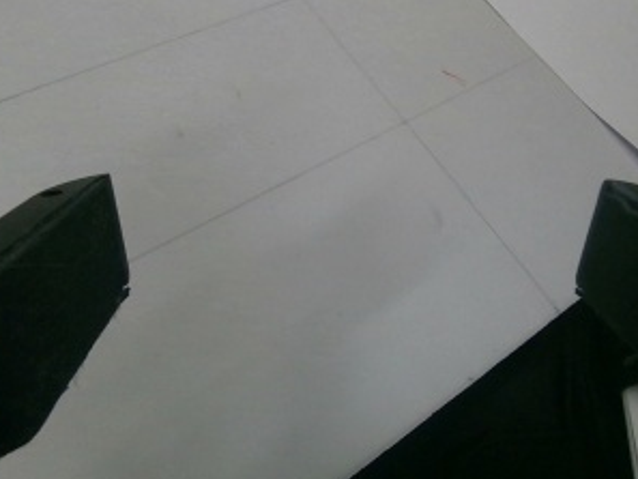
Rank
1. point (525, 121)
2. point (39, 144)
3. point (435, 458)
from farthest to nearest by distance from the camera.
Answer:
1. point (525, 121)
2. point (39, 144)
3. point (435, 458)

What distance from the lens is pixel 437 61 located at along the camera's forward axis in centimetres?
23.8

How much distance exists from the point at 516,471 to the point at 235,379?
11.1 centimetres

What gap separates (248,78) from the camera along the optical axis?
0.218 m

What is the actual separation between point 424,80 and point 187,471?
199 millimetres

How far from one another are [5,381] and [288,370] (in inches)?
4.55

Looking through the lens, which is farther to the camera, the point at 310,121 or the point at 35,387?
the point at 310,121

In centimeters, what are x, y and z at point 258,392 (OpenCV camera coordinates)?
(-2.1, 5.4, 16.4)

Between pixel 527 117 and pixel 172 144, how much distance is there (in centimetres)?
17.1

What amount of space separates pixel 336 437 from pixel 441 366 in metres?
0.048

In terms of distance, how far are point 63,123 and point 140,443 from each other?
0.133 metres

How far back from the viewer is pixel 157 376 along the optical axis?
16.2 cm

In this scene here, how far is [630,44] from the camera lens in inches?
10.36

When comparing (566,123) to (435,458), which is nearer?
(435,458)

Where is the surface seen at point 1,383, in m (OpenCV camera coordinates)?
(-0.041, 0.019, 0.060)

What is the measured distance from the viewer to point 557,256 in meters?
0.203

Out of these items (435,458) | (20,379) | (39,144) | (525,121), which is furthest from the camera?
(525,121)

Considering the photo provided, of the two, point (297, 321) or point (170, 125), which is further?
point (170, 125)

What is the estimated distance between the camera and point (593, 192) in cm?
21.9

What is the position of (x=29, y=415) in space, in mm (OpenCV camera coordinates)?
(-41, 25, 66)

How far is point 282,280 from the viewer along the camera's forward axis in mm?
182

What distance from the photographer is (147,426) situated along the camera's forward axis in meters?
0.155

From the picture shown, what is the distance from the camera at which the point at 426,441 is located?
168 mm
